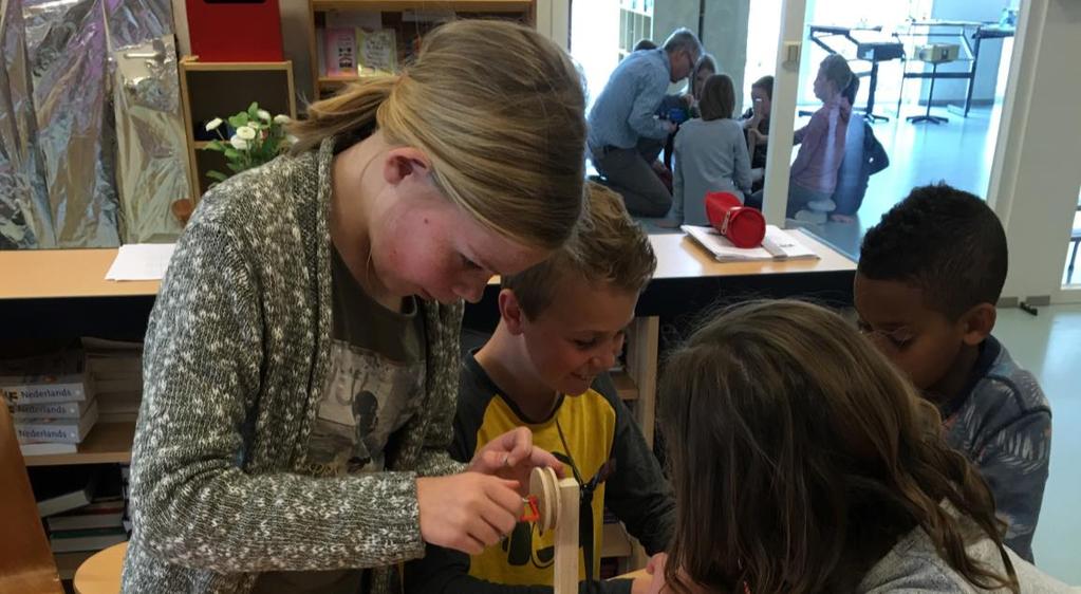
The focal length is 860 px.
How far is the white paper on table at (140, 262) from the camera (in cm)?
173.9
